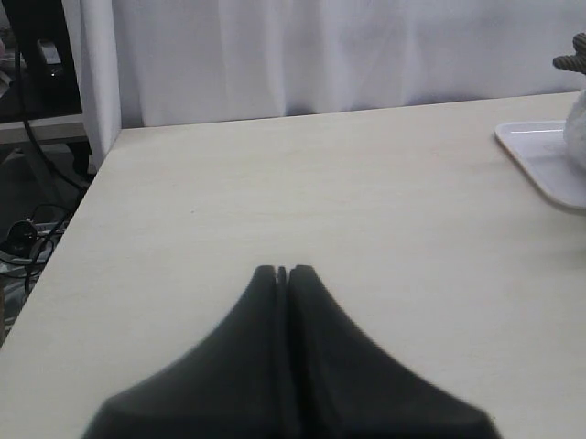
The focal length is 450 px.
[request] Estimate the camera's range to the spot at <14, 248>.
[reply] The spot at <14, 248> sits about 0.901 m away.
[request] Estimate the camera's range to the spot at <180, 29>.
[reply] The depth is 0.613 m.
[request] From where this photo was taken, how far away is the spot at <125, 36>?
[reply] It's about 0.620 m away.
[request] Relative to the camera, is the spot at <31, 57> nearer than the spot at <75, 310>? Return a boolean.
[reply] False
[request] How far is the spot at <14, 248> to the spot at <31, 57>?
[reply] Around 0.401 m.
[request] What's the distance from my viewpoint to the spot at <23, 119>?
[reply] Looks like 0.698 m.
